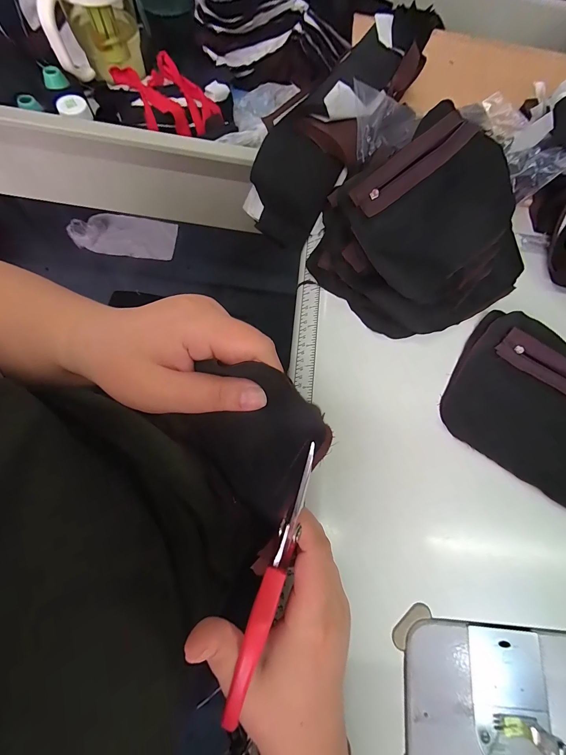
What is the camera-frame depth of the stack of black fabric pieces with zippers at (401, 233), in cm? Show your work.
Edge pixels: (325, 290), (500, 146)
True size parallel to the image plane ≈ 25.4 cm
Size in pixels = sqrt((500 - 325)^2 + (290 - 146)^2) = 227 px
Focal length ≈ 310 px
Depth = focal length * true size / size in pixels = 310 * 25.4 / 227 = 34.7 cm
